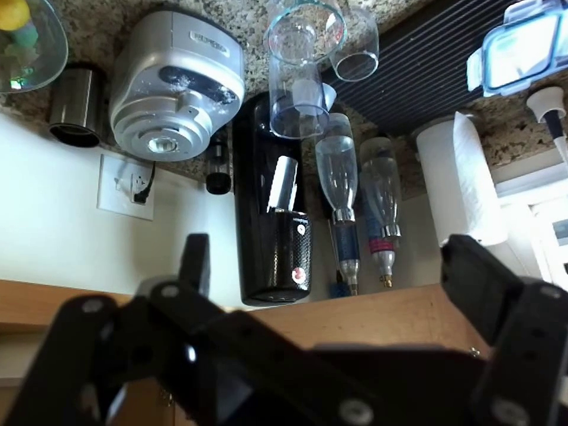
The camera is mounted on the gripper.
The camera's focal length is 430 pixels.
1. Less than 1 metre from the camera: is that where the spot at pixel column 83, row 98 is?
Yes
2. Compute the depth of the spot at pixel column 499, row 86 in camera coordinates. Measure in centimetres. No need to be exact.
92 centimetres
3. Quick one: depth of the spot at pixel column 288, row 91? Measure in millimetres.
747 millimetres
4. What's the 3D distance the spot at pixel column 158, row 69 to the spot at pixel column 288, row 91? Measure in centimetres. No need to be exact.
22 centimetres
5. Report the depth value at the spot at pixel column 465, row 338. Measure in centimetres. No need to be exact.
39 centimetres
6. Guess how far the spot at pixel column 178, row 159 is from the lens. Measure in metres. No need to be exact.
0.83 metres
